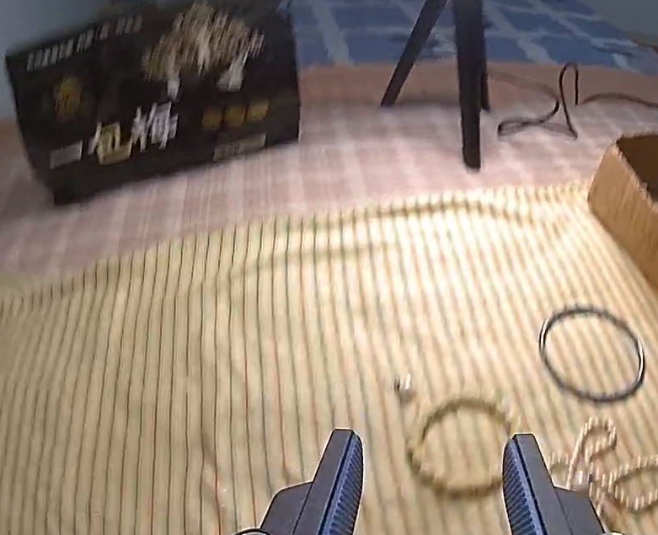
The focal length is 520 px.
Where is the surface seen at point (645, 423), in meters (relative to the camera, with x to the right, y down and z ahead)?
(0.181, 0.089, 0.249)

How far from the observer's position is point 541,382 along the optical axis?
275 millimetres

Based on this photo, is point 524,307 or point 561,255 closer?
point 524,307

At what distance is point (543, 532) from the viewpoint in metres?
0.071

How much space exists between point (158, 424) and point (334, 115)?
338mm

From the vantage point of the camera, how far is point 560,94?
534mm

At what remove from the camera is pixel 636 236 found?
321mm

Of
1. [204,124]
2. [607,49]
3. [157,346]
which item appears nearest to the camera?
[157,346]

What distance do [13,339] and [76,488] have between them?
127mm

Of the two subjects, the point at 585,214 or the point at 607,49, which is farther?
the point at 607,49

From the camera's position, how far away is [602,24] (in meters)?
0.822

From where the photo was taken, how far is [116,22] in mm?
345

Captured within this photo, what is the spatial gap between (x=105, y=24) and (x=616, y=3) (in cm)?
191.5

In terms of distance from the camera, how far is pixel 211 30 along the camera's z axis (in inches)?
14.75

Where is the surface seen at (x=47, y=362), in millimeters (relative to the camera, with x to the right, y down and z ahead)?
(-184, 55, 296)

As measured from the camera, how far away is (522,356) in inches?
11.36

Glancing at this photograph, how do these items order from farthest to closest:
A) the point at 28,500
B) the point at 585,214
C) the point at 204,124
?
the point at 204,124
the point at 585,214
the point at 28,500

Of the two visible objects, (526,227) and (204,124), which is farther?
(204,124)

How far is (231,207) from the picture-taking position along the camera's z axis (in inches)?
15.62

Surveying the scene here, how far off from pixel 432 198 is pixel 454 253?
54 mm

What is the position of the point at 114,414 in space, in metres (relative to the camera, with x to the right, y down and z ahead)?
(-0.127, 0.080, 0.274)

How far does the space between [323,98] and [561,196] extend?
0.261 meters

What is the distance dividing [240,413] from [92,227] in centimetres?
21.7
